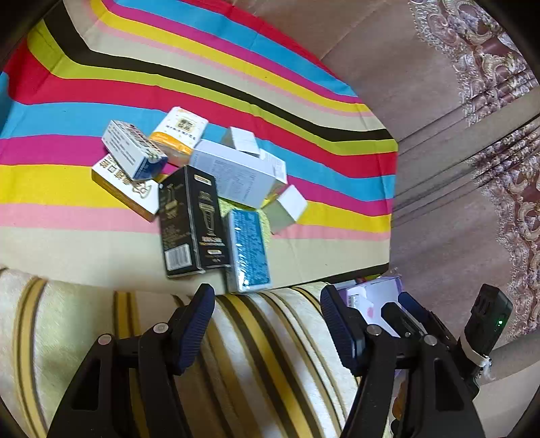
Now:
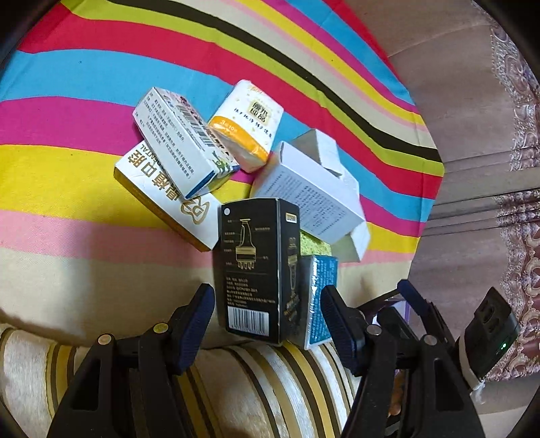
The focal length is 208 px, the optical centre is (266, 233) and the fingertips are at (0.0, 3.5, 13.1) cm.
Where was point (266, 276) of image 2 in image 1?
[183, 217]
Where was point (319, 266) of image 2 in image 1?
[236, 216]
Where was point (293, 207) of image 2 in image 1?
[205, 174]
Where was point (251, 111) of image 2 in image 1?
[178, 125]
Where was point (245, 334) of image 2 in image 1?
[178, 271]
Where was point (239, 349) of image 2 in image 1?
[182, 294]
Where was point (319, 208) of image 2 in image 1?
[233, 176]
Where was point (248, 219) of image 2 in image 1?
[171, 184]
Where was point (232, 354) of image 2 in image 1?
[174, 297]
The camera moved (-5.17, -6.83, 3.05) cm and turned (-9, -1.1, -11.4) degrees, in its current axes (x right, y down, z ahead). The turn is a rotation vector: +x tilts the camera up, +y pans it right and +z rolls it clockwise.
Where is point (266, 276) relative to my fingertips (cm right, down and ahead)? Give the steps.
Match in image 1: (183, 217)
Lens distortion: small
Without the rotation = (183, 217) rotated by (9, 1.1, 11.4) degrees = (193, 168)
Parallax in y = 168 − 276 = -108 px
Pixels from centre = 168 − 233 = -65 px
Depth = (focal length × move down − pixels from centre × move ahead) ÷ parallax = (208 × (-6.83) − (-65) × 3.05) ÷ (-108) = (-1420.64 − (-198.25)) ÷ (-108) = -1222.39 ÷ (-108) = 11.3 cm
Right of the camera = (x − centre x) × depth ÷ focal length = (266 − 266) × 11.3 ÷ 208 = 0.0 cm
Down from the camera = (y − centre y) × depth ÷ focal length = (276 − 233) × 11.3 ÷ 208 = 2.3 cm
From the fingertips = (right, down, depth) − fingertips = (0.0, 2.3, 11.3) − (0.0, 3.5, 13.1) = (0.0, -1.2, -1.8) cm
Between the fingers? maybe
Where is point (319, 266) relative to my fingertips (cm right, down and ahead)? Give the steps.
Match in image 1: (236, 216)
Lens distortion: small
Without the rotation = (236, 216) rotated by (9, 1.1, 11.4) degrees = (247, 177)
Parallax in y = 177 − 266 = -89 px
Pixels from centre = 177 − 233 = -56 px
Depth = (focal length × move down − pixels from centre × move ahead) ÷ parallax = (208 × (-6.83) − (-56) × 3.05) ÷ (-89) = (-1420.64 − (-170.8)) ÷ (-89) = -1249.84 ÷ (-89) = 14.0 cm
Right of the camera ≈ 3.7 cm
Down from the camera ≈ 2.3 cm
From the fingertips = (right, down, depth) − fingertips = (3.7, 2.3, 14.0) − (0.0, 3.5, 13.1) = (3.7, -1.2, 0.9) cm
Between the fingers? maybe
